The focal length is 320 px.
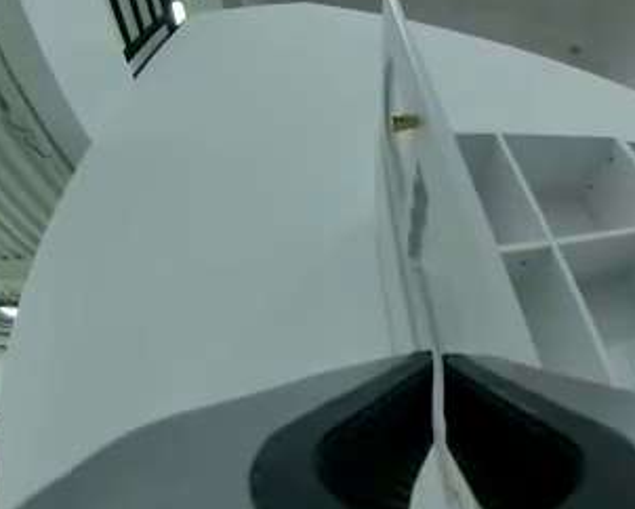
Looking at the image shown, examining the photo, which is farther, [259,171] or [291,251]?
[259,171]

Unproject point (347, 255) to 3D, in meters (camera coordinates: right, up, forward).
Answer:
(0.077, -0.004, 0.845)

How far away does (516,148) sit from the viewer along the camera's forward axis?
0.655 meters

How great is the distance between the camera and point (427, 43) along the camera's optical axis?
4.824 feet

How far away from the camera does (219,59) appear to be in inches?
60.75

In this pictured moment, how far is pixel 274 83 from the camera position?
53.15 inches

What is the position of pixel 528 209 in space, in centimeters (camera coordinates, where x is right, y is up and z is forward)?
(41.5, 8.1, 53.3)

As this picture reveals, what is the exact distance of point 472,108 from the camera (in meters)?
1.113

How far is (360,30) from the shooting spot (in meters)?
1.619

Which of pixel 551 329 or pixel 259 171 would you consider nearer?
pixel 551 329

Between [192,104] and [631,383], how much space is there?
70.92 inches

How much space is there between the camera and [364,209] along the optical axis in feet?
2.987

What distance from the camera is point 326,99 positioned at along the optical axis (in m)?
1.229

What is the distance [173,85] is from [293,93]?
0.643 m

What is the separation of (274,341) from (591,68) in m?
6.093

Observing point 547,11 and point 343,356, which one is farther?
point 547,11

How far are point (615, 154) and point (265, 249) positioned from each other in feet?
3.378

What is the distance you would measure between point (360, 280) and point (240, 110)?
2.909ft

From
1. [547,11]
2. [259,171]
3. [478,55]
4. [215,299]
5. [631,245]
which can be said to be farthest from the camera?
[547,11]

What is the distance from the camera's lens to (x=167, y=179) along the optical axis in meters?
1.097

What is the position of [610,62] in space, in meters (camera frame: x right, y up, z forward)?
(4.589, 3.126, 3.036)

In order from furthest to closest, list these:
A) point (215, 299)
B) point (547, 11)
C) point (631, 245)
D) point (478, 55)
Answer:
point (547, 11)
point (478, 55)
point (215, 299)
point (631, 245)

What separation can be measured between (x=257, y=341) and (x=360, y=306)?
24.9 cm
